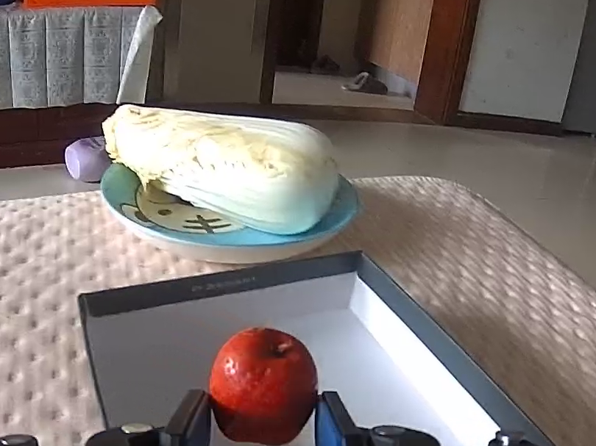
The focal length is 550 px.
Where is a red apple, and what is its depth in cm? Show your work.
Pixel: (263, 384)
Edge pixels: (256, 442), (270, 329)
Size in pixels = √((270 − 256)² + (442 − 329)²) = 114 px
Real size ≈ 3.1 cm
Depth = focal length × real size ÷ size in pixels = 550 × 3.1 ÷ 114 = 15.0 cm
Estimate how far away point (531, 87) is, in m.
2.581
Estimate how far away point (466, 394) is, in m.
0.259
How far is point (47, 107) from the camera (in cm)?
153.3
